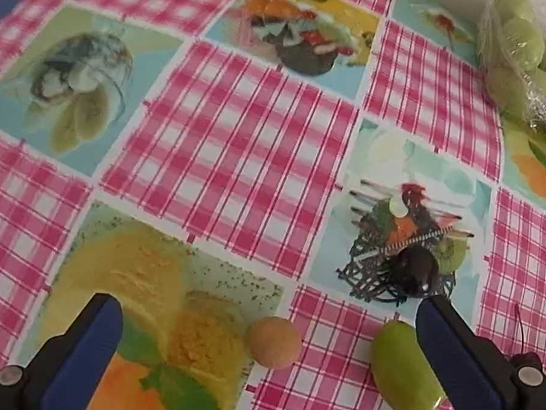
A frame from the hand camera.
[request] I'd like to know the width of the small round tan fruit at pixel (275, 342).
A) 2.6 cm B) 0.8 cm C) 4.9 cm D) 1.4 cm
[reply] A)
[request] What's the distance from my viewpoint to the oblong green fruit at pixel (405, 369)?
A) 10.9 cm B) 15.7 cm C) 7.6 cm
[reply] B)
